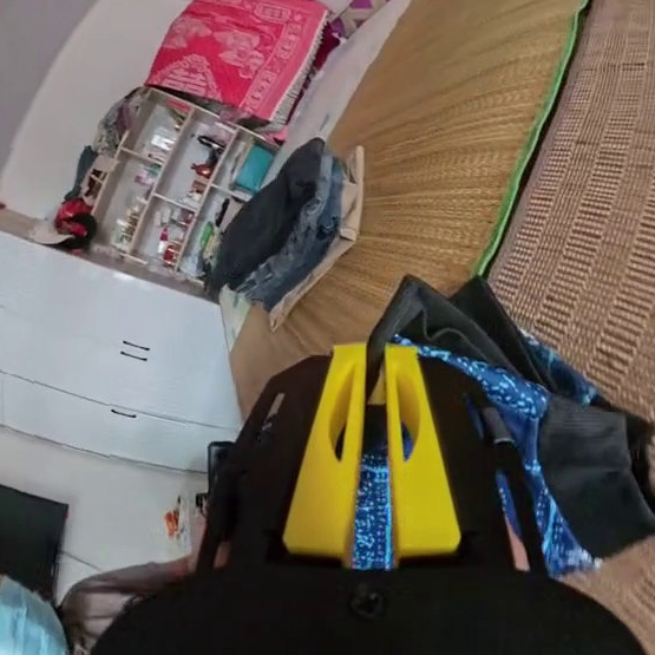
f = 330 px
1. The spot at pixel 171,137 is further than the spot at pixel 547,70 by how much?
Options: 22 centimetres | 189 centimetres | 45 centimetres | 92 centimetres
189 centimetres
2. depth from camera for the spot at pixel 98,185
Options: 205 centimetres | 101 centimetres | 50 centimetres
205 centimetres
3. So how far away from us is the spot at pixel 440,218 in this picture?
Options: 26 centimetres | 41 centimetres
41 centimetres
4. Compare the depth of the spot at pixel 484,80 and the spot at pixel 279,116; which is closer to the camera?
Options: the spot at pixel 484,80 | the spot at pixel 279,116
the spot at pixel 484,80
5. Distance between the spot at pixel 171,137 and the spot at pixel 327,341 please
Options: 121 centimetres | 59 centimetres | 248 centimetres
248 centimetres
